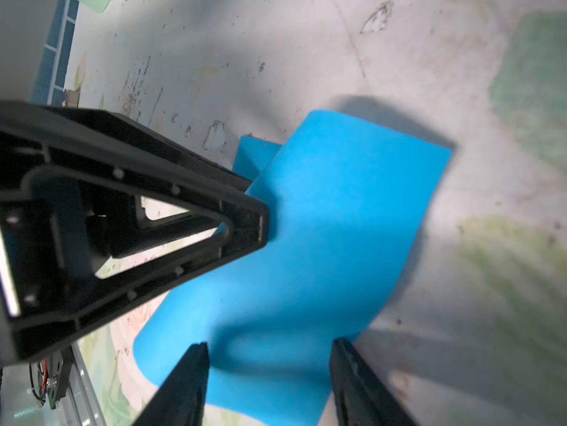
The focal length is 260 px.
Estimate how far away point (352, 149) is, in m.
0.090
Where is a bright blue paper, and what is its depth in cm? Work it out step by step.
Location: (346, 186)
Endpoints: (213, 404), (371, 124)
Size in the image = sqrt((371 - 213)^2 + (404 - 124)^2) = 322 px
True size: about 12.1 cm
Depth = focal length * true size / size in the image = 260 * 12.1 / 322 = 9.8 cm
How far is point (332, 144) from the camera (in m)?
0.094
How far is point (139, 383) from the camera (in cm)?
19.4
